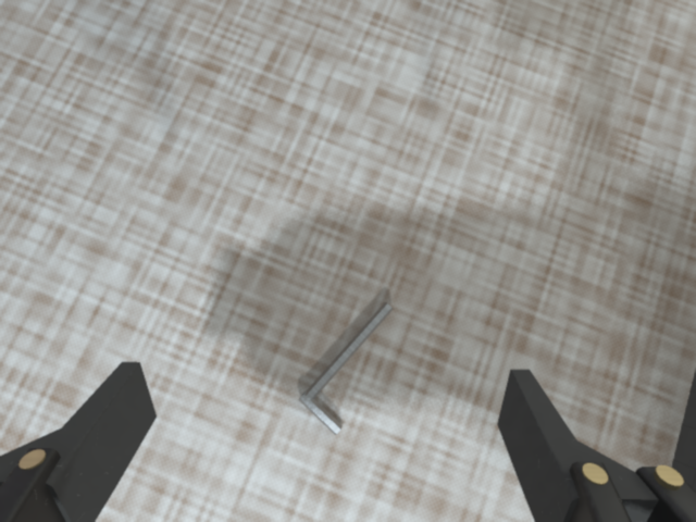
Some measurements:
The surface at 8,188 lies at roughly 7.7 in from the camera.
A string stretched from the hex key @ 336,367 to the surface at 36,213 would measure 6.5 in.
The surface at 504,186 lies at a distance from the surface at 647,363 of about 4.3 in.
